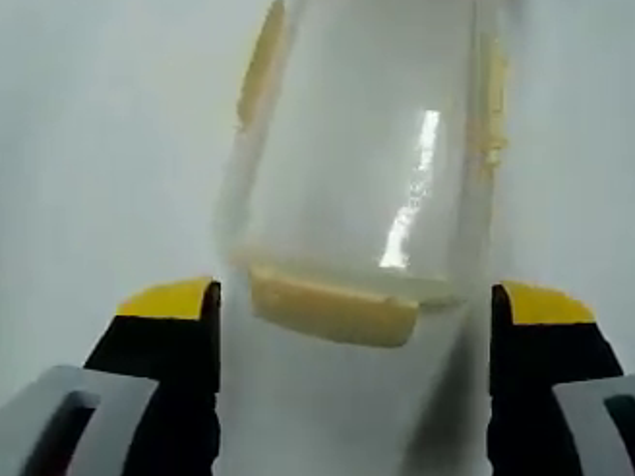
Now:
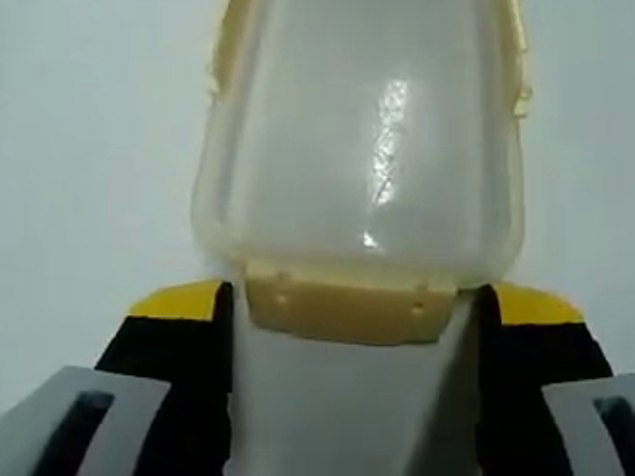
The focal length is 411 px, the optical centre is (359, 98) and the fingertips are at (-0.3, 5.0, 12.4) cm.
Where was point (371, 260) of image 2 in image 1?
[355, 272]
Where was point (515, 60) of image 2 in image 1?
[490, 117]
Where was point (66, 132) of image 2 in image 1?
[105, 143]
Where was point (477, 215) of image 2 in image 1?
[445, 241]
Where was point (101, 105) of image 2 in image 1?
[138, 122]
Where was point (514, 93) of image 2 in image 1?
[488, 144]
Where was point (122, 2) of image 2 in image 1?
[163, 31]
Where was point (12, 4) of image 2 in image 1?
[59, 20]
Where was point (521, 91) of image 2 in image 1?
[495, 142]
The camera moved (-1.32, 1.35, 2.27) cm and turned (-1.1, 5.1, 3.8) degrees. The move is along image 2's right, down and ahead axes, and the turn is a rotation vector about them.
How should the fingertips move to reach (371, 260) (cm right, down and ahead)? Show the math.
Same point in image 1: (355, 272)
Lens distortion: small
With the camera's turn undone = (355, 272) rotated by (1.1, -5.1, -3.8) degrees = (330, 264)
Shift in x = 330 - 371 = -41 px
Pixels from centre = 330 - 359 = -29 px
Depth = (focal length * move right - pixels from centre * move ahead) / shift = (411 * (-1.32) - (-29) * 2.27) / (-41) = (-542.52 - (-65.83)) / (-41) = -476.69 / (-41) = 11.6 cm
Right of the camera ~ 0.4 cm
Down from the camera ~ 4.9 cm
From the fingertips = (right, down, depth) - fingertips = (0.4, 4.9, 11.6) - (-0.3, 5.0, 12.4) = (0.7, -0.1, -0.8) cm
Would closing now pinch that exact spot? yes
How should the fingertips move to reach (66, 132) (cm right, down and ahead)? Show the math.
Same point in image 1: (105, 143)
Lens distortion: too large to triangulate
Depth by eye ~ 14.6 cm
Right of the camera ~ -12.8 cm
Down from the camera ~ 1.5 cm
From the fingertips = (right, down, depth) - fingertips = (-12.8, 1.5, 14.6) - (-0.3, 5.0, 12.4) = (-12.5, -3.5, 2.2) cm
Would closing now pinch that exact spot? no
